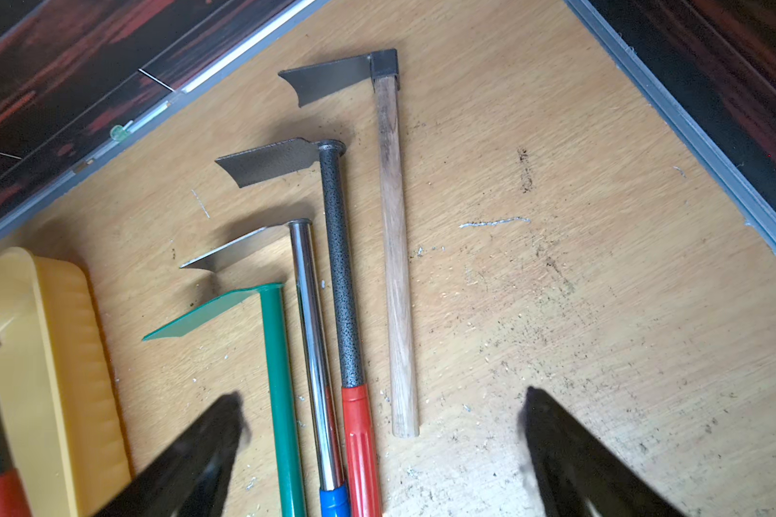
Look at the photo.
### Is the blue grip right of the gripper or left of it?
[A] right [B] left
B

